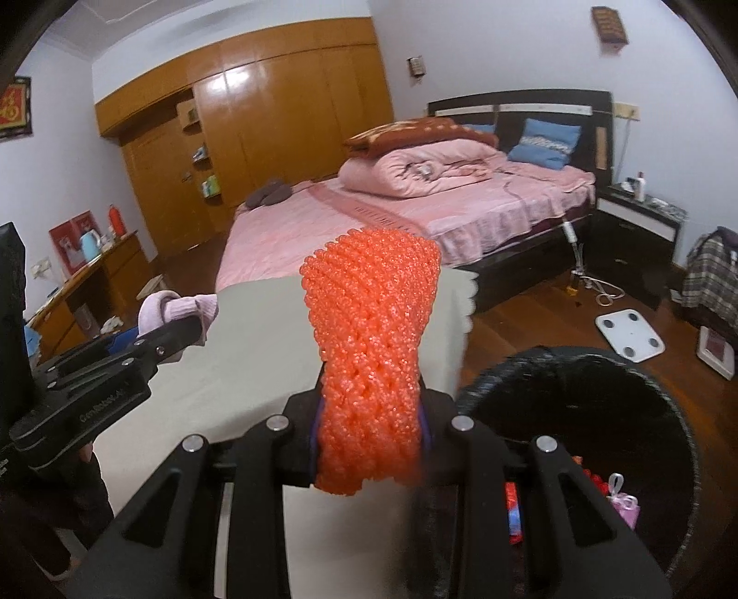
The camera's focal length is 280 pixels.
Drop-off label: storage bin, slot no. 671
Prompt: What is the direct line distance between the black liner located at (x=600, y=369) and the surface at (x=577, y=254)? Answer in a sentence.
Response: Measured in 3D, the distance from the black liner located at (x=600, y=369) to the surface at (x=577, y=254) is 1222 mm.

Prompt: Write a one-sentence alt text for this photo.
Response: A black gripper holds a bumpy orange object over a pale-covered table in a bedroom, with a black-lined bin at the lower right.

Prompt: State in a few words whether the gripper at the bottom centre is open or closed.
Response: Closed on an object

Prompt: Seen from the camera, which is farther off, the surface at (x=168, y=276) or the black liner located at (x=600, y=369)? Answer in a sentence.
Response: Of the surface at (x=168, y=276) and the black liner located at (x=600, y=369), the more remote from the camera is the surface at (x=168, y=276).

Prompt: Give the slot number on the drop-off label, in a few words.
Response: Slot no. 671

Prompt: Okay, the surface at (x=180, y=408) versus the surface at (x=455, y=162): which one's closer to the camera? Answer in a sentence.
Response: Of the two, the surface at (x=180, y=408) and the surface at (x=455, y=162), the one nearest the camera is the surface at (x=180, y=408).

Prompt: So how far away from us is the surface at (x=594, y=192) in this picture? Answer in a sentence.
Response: The range from the camera to the surface at (x=594, y=192) is 1136 mm.

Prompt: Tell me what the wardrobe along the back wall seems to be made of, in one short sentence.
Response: The wardrobe seems to be made of glossy, varnished wood.

